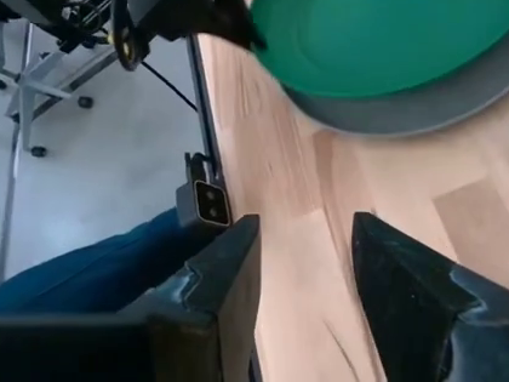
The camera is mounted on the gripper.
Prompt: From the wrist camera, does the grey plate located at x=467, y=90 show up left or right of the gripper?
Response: Right.

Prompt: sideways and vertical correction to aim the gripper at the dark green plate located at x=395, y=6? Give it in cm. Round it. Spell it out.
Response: Ten centimetres to the right; six centimetres up.

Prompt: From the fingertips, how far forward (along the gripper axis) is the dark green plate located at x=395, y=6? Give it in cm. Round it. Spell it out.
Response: Twenty-eight centimetres.

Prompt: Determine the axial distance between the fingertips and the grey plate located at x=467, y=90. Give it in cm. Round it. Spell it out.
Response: Twenty centimetres.

